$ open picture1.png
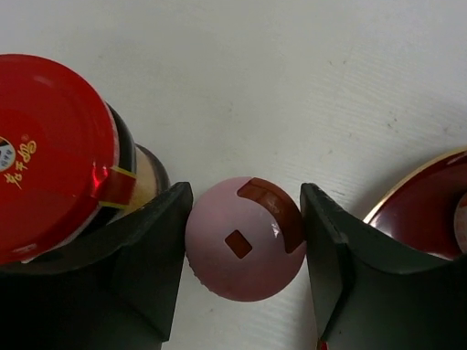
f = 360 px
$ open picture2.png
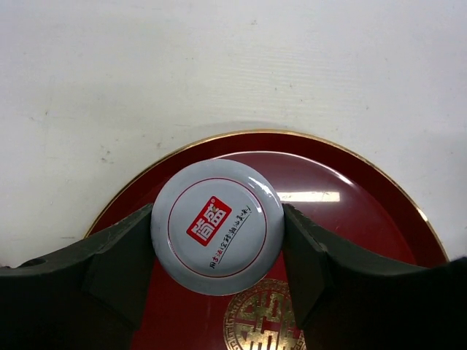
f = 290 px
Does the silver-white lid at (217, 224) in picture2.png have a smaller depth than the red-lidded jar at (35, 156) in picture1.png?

no

